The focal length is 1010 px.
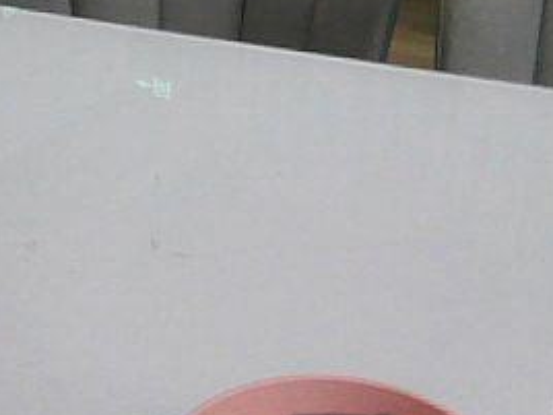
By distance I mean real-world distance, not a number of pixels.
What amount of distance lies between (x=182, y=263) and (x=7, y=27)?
474mm

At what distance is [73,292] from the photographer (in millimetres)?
571

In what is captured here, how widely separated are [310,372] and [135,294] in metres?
0.117

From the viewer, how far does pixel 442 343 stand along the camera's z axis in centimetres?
54.6

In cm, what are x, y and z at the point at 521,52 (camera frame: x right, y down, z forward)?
(30.5, -19.3, 128.7)

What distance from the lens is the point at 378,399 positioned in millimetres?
416

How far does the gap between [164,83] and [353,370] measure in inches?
16.51

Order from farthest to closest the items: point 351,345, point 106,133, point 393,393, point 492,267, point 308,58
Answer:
point 308,58 > point 106,133 > point 492,267 > point 351,345 > point 393,393

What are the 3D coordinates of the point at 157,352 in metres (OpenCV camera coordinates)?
(-0.062, 0.075, 0.524)

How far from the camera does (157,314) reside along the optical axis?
55.5 cm

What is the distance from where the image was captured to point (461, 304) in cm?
58.3

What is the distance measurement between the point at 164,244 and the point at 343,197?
13.8cm

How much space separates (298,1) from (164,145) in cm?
70.7

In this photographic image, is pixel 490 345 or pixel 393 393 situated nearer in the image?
pixel 393 393

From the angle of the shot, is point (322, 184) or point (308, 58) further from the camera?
point (308, 58)

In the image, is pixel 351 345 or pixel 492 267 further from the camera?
pixel 492 267

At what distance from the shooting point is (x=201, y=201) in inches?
26.72

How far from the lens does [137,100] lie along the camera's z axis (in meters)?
0.833

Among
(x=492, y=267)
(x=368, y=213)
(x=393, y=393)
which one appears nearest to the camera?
(x=393, y=393)

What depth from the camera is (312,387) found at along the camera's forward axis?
41.8 centimetres

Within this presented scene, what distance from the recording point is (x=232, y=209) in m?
0.672

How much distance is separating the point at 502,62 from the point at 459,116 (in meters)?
0.478

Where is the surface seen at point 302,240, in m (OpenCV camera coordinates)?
(0.016, 0.021, 0.640)
